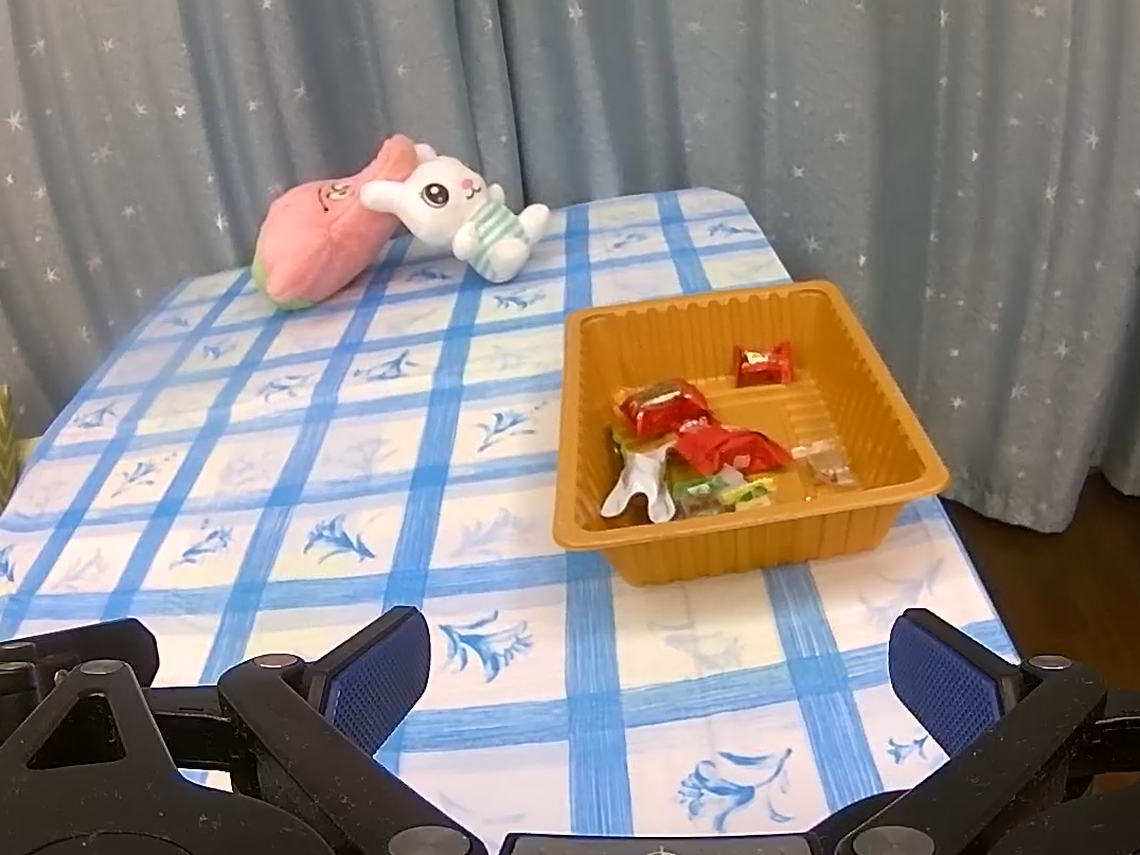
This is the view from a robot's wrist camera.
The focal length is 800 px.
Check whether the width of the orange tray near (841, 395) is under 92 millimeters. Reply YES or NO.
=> NO
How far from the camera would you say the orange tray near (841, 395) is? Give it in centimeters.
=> 56.4 centimeters
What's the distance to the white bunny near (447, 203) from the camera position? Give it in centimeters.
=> 77.3 centimeters
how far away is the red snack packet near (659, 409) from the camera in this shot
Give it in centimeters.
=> 56.6 centimeters
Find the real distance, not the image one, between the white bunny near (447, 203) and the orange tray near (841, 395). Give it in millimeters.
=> 454 millimeters
